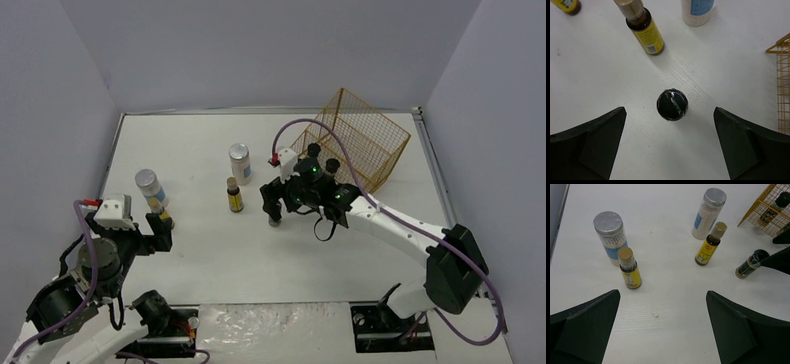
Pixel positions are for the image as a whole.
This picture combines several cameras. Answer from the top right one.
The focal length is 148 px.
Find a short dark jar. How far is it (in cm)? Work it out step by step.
Pixel: (672, 104)
Edge pixels: (661, 93), (683, 116)
Size in the image = √((683 - 661)² + (116 - 93)²) = 32 px
True size ≈ 4.0 cm
Distance from the camera = focal length · true size / size in the image = 148 · 4.0 / 32 = 18.5 cm
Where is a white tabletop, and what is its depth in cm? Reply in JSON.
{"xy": [606, 75], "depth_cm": 31.4}
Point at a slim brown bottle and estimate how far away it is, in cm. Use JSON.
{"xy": [644, 30], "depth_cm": 20.9}
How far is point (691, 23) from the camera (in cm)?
29.1
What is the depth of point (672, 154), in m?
0.284
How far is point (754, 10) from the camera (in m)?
0.292
